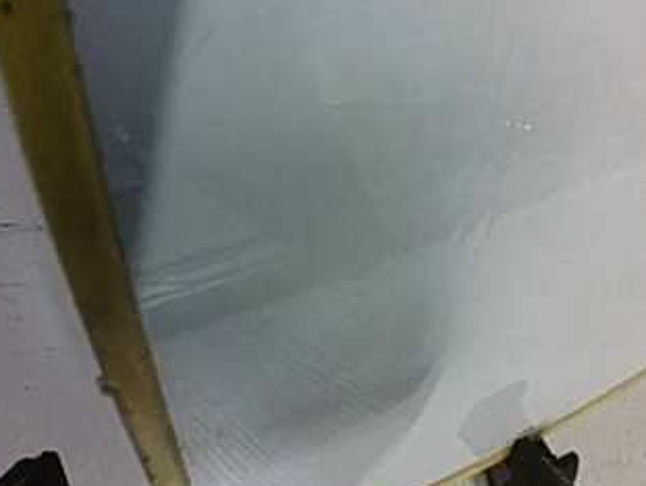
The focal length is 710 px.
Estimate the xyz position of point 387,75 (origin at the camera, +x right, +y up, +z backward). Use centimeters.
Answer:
(0.6, 1.4, -6.0)

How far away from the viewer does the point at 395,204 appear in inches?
2.89

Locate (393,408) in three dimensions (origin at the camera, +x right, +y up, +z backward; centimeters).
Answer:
(1.2, -2.7, -11.5)

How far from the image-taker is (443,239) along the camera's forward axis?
0.081 m

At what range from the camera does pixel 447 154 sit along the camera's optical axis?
70 mm

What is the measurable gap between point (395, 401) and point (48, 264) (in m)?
0.103

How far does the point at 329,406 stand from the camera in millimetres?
105

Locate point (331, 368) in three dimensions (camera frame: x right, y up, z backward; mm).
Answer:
(1, -17, -96)

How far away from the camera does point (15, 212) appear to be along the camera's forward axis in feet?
0.563

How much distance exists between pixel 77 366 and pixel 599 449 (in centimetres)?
15.9

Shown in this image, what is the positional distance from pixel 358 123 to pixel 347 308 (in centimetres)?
2.9

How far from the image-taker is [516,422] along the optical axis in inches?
6.12

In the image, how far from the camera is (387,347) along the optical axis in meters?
0.096

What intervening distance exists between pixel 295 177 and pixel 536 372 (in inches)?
3.35

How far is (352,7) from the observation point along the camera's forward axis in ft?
0.176

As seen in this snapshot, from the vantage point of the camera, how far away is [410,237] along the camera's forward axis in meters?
0.078

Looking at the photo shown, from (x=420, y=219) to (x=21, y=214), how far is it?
130mm

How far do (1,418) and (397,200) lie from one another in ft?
0.444
